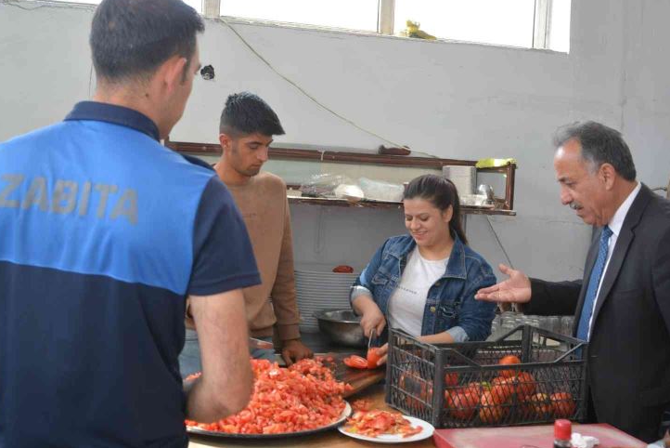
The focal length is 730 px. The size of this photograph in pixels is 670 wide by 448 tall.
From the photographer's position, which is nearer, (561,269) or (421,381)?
(421,381)

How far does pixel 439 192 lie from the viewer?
3.32 m

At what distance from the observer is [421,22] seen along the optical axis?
5.41 m

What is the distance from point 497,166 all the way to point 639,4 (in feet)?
6.60

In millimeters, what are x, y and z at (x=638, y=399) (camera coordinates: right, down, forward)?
(1006, 579, 2407)

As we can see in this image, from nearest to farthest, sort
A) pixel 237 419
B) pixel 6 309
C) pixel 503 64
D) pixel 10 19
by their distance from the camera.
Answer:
pixel 6 309
pixel 237 419
pixel 10 19
pixel 503 64

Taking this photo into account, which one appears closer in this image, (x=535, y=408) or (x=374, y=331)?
(x=535, y=408)

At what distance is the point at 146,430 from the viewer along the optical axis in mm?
1287

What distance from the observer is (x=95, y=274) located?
120 centimetres

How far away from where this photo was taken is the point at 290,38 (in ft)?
16.3

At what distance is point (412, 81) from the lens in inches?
205

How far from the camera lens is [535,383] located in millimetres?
2296

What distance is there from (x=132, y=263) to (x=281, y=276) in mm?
2278

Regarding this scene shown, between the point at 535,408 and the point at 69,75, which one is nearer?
the point at 535,408

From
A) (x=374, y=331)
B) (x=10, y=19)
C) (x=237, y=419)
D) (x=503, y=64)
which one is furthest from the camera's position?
(x=503, y=64)

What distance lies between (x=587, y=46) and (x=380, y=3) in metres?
1.64

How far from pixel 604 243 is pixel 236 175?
5.35 feet

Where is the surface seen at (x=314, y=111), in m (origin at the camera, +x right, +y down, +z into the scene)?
(-0.14, -0.78, 5.00)

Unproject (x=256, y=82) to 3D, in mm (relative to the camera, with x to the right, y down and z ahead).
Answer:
(-529, -955, 4893)

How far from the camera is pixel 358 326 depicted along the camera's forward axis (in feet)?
13.0

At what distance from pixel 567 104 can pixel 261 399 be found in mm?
4095

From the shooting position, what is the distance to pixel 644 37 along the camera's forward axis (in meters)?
5.65

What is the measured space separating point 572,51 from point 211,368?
16.1 ft
